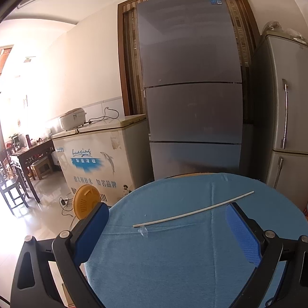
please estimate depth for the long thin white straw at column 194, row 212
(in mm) Estimated at 517 mm.
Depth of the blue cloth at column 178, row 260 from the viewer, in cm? Approximately 33.7 cm.
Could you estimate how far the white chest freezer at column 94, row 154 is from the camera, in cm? 122.6 cm.
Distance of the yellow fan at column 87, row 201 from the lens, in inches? Its depth is about 42.9 in.
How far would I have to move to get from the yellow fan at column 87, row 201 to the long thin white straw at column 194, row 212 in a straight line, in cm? Close to 93.6 cm.
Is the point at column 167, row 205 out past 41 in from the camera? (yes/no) no
